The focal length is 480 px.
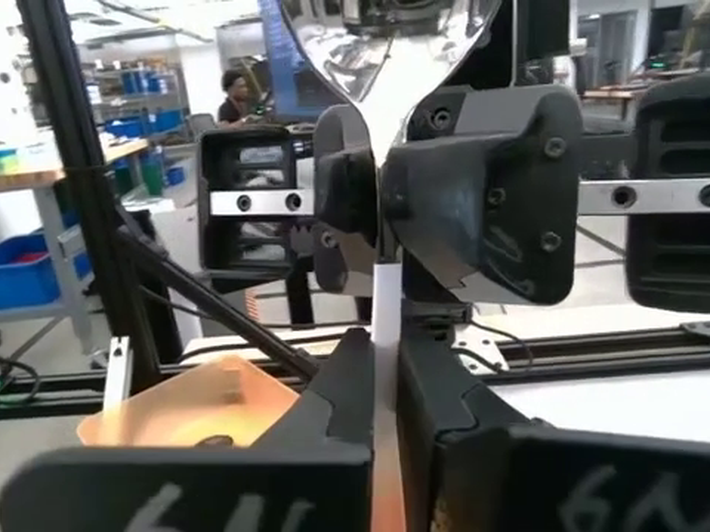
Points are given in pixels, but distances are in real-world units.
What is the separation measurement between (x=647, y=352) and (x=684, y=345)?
51 millimetres

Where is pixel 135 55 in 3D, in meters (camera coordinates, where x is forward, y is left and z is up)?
(4.454, 2.109, 2.023)

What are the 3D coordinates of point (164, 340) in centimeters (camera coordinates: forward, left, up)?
(60.2, 24.6, -9.6)

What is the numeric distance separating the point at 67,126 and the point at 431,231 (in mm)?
482

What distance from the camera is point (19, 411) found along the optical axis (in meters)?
0.60

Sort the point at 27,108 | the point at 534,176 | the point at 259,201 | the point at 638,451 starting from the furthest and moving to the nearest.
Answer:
the point at 27,108, the point at 259,201, the point at 534,176, the point at 638,451

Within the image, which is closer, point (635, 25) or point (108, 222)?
point (108, 222)

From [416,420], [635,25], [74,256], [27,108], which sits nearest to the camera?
[416,420]

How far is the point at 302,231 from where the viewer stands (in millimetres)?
167

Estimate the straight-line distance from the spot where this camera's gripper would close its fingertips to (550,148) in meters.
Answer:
0.07

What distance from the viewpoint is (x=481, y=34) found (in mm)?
151

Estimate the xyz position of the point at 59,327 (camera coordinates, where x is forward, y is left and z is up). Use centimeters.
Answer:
(270.4, 174.6, -36.3)

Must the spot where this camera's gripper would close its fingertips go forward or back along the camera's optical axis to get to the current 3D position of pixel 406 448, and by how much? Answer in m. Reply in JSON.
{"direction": "back", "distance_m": 0.028}

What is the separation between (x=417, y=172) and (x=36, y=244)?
296.3cm

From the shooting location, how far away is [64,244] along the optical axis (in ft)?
6.74

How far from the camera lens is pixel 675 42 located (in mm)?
4077

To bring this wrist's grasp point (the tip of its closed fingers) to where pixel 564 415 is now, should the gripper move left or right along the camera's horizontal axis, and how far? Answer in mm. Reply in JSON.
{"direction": "right", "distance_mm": 224}

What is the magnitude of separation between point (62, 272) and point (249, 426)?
1930 millimetres

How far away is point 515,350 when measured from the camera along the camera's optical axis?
2.096 ft

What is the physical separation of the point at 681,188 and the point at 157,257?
1.645 ft

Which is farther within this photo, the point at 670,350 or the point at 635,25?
the point at 635,25

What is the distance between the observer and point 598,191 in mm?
131

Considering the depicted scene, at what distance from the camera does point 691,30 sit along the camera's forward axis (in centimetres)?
397.1

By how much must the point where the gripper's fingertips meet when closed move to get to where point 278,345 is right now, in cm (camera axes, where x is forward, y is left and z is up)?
(46.5, 9.6, -7.6)

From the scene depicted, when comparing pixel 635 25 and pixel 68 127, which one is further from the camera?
pixel 635 25

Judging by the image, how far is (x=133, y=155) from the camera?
2966 mm

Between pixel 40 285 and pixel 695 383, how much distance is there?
2.36 metres
